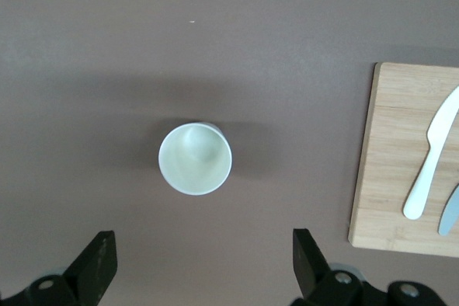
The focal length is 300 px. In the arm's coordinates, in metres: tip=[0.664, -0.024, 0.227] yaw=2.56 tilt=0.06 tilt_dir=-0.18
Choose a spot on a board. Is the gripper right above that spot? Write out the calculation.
Board: at (384, 164)
Spot straight below the gripper: (224, 147)
Gap right in the picture ≈ 0.199 m
Gap up in the picture ≈ -0.020 m
Picture right, in the arm's axes = (cos(yaw), sin(yaw)) = (cos(2.56), sin(2.56)) = (-0.836, 0.549)
Picture up, in the arm's axes = (-sin(yaw), cos(yaw)) = (-0.549, -0.836)
Move = gap right · picture right + gap up · picture up = 0.199 · (-0.836, 0.549) + (-0.020) · (-0.549, -0.836) = (-0.155, 0.126) m
Target = tip + move = (0.664, -0.024) + (-0.155, 0.126) = (0.509, 0.102) m
Distance to move = √((-0.155)² + 0.126²) = 0.200 m
Lined up (within 0.02 m)? 0.200 ≥ 0.02, so no
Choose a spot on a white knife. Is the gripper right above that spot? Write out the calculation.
White knife: at (433, 153)
Spot straight below the gripper: (224, 147)
Gap right in the picture ≈ 0.254 m
Gap up in the picture ≈ -0.006 m
Picture right, in the arm's axes = (cos(yaw), sin(yaw)) = (cos(2.56), sin(2.56)) = (-0.836, 0.549)
Picture up, in the arm's axes = (-sin(yaw), cos(yaw)) = (-0.549, -0.836)
Move = gap right · picture right + gap up · picture up = 0.254 · (-0.836, 0.549) + (-0.006) · (-0.549, -0.836) = (-0.209, 0.144) m
Target = tip + move = (0.664, -0.024) + (-0.209, 0.144) = (0.455, 0.120) m
Distance to move = √((-0.209)² + 0.144²) = 0.254 m
Lined up (within 0.02 m)? 0.254 ≥ 0.02, so no
